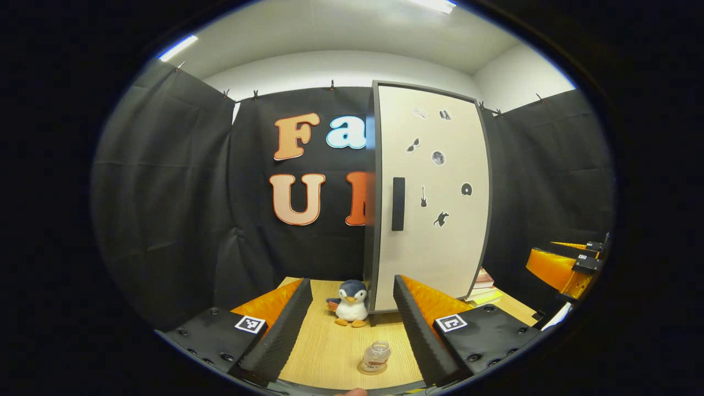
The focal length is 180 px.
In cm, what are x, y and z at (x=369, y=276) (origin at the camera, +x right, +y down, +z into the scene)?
(6.3, 28.1, 51.4)

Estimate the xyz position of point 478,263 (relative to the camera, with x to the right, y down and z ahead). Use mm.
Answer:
(434, 245, 441)

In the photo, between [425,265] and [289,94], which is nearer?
[425,265]

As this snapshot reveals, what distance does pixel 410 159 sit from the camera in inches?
16.86

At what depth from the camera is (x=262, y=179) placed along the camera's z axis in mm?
959

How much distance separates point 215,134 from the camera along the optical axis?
2.516 feet

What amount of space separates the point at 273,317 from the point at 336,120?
3.558 feet

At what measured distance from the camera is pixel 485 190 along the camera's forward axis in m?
0.428

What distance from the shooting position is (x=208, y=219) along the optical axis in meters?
0.711

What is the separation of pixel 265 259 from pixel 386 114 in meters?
1.079

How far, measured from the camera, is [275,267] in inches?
38.12

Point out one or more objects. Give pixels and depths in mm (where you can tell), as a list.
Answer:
- plush penguin [350, 302]: 526 mm
- small clear bottle [377, 353]

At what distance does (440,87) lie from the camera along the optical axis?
3.361ft

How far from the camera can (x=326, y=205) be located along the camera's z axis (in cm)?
93.9

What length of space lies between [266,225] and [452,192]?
96.3 cm

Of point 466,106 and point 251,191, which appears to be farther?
point 251,191

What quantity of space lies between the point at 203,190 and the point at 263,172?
0.390 meters
